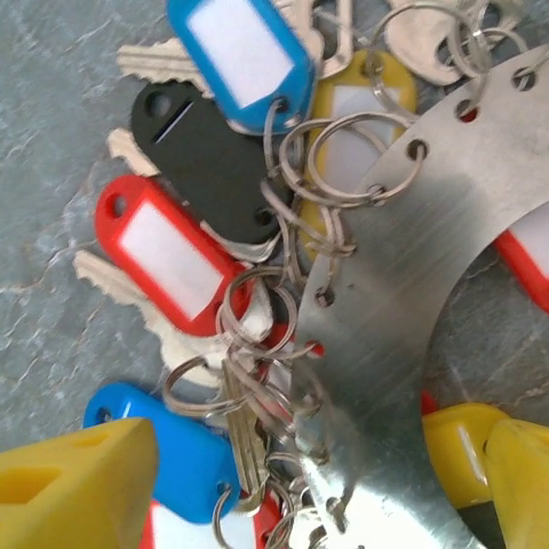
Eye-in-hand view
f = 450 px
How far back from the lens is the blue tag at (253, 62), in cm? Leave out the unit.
9

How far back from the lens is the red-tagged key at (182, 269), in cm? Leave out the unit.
11

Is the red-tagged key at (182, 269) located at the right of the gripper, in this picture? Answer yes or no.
No.

